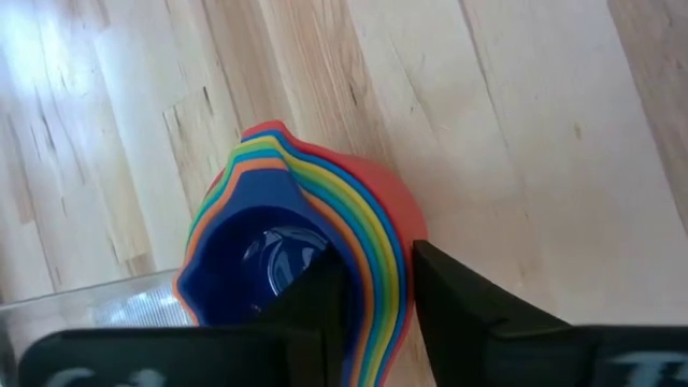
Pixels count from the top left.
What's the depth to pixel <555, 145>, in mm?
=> 114 mm
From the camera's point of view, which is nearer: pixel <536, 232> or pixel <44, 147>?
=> pixel <536, 232>
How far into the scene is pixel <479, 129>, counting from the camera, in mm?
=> 122 mm
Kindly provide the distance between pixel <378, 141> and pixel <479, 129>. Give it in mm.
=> 38 mm
